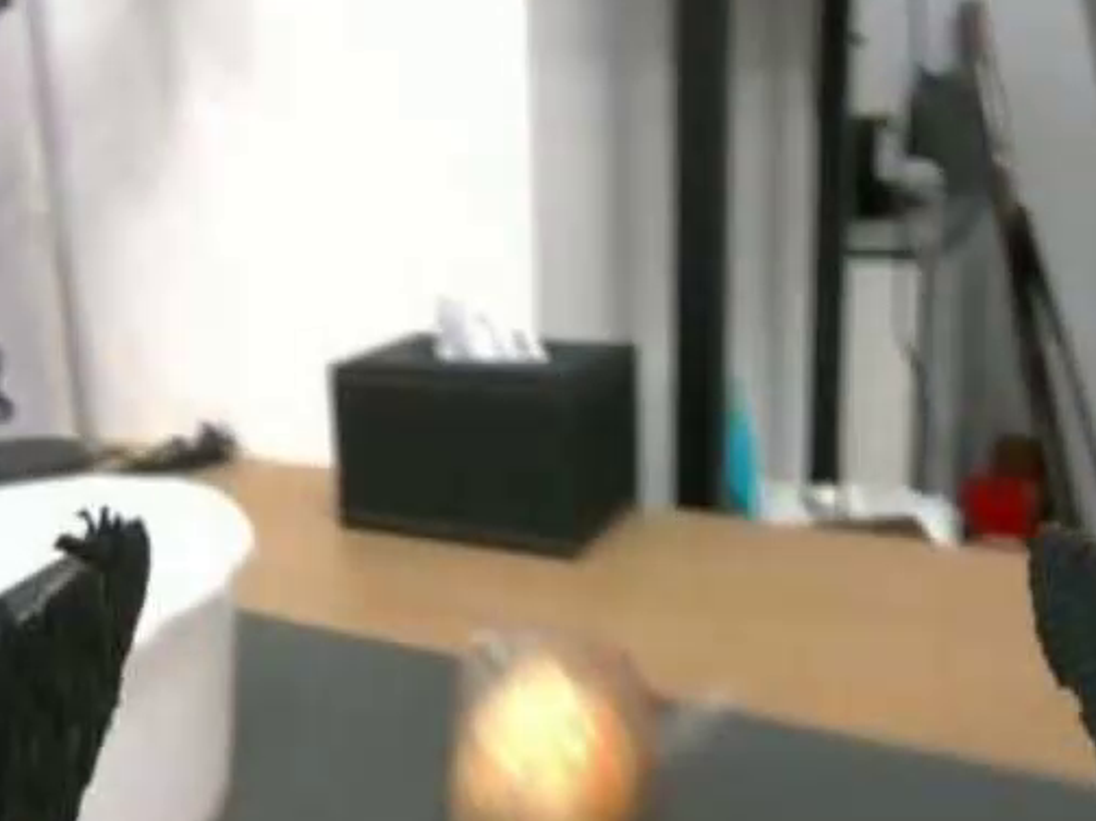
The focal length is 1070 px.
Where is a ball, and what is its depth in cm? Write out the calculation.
Pixel: (545, 756)
Opposite edges: (452, 745), (653, 774)
Size in pixels = √((653 - 452)² + (774 - 745)²) = 203 px
Real size ≈ 8.2 cm
Depth = focal length · real size / size in pixels = 1070 · 8.2 / 203 = 43.2 cm
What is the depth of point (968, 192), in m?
2.422
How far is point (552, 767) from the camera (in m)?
0.414
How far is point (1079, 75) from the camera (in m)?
2.611
